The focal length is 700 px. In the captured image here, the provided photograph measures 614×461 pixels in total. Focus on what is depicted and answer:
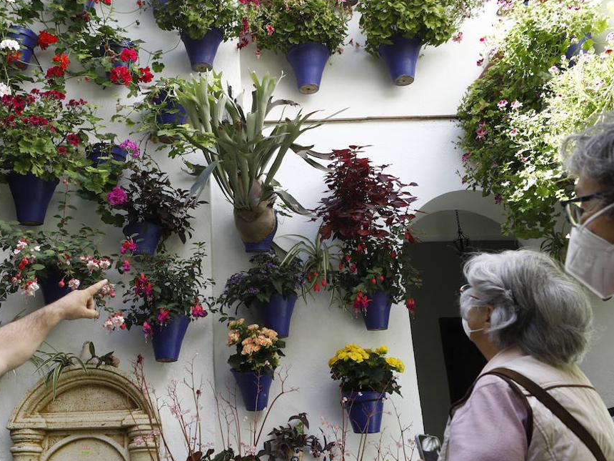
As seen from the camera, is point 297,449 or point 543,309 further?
point 297,449

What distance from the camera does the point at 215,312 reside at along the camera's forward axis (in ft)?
13.0

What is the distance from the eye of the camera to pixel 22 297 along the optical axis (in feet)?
12.6

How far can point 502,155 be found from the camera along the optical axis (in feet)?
13.7

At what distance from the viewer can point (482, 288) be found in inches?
81.5

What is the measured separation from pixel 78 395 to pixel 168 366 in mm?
507

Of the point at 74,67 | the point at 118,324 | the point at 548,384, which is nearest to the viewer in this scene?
the point at 548,384

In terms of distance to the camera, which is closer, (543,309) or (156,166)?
(543,309)

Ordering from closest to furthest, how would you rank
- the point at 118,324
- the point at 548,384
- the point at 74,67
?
the point at 548,384 → the point at 118,324 → the point at 74,67

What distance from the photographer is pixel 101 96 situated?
4376mm

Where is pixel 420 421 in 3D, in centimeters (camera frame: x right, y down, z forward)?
(63, 107, 397)

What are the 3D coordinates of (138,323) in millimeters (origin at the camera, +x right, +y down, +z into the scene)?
(-926, 509, 3765)

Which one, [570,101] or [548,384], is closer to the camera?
[548,384]

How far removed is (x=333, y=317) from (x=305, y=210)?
0.66 metres

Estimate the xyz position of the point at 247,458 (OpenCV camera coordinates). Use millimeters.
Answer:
(-282, 1072, 3259)

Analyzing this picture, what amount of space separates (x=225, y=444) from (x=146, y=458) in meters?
0.44

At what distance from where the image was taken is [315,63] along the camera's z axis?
181 inches

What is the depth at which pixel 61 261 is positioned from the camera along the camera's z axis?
3.63 m

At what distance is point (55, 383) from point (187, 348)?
74 cm

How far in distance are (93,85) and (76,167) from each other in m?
0.75

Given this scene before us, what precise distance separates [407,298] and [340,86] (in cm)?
155

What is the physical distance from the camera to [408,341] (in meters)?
4.17

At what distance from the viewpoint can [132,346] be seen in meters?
3.87
